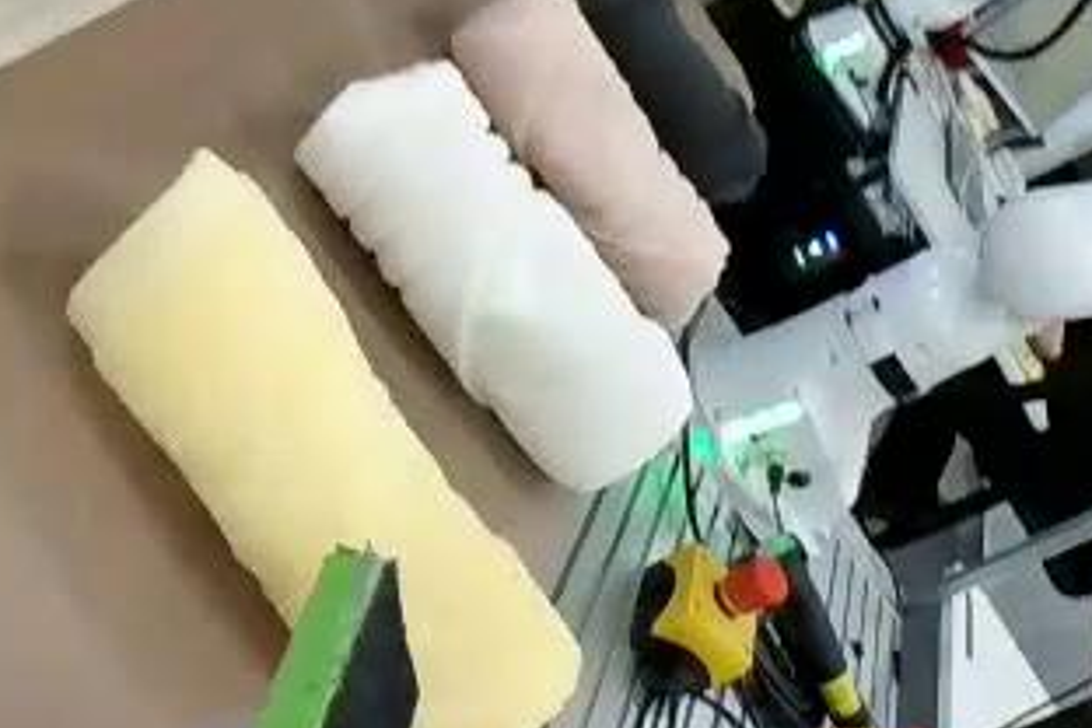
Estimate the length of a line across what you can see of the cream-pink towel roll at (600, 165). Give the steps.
Real size ≈ 21.1 cm
Edge pixels: (495, 2), (692, 308)
Apparent size = √((692 − 495)² + (308 − 2)²) = 364 px
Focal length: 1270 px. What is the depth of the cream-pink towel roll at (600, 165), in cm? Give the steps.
Distance = focal length × real size ÷ apparent size = 1270 × 21.1 ÷ 364 = 73.6 cm
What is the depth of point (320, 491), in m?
0.384
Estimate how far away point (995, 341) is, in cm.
105.5
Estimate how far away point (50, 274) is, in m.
0.388
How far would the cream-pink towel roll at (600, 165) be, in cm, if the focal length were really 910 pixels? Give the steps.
Distance = focal length × real size ÷ apparent size = 910 × 21.1 ÷ 364 = 52.8 cm
